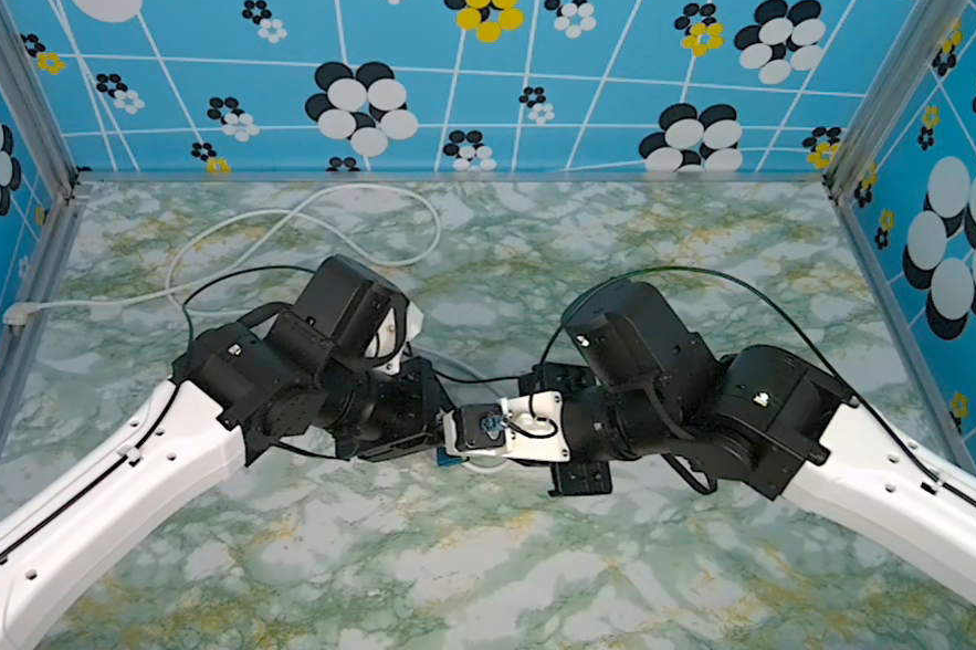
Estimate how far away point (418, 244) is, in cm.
114.7
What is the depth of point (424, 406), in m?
0.636
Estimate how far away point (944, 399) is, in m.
1.036
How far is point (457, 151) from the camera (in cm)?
124.7
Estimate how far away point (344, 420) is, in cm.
61.8
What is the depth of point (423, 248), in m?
1.143
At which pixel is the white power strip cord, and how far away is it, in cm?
(16, 315), 108.5 cm
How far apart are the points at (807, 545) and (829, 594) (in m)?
0.051
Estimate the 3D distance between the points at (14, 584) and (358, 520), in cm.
51.8
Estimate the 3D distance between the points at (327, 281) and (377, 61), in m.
0.612
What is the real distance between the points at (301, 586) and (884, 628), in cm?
59.7
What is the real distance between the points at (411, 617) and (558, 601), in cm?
15.4
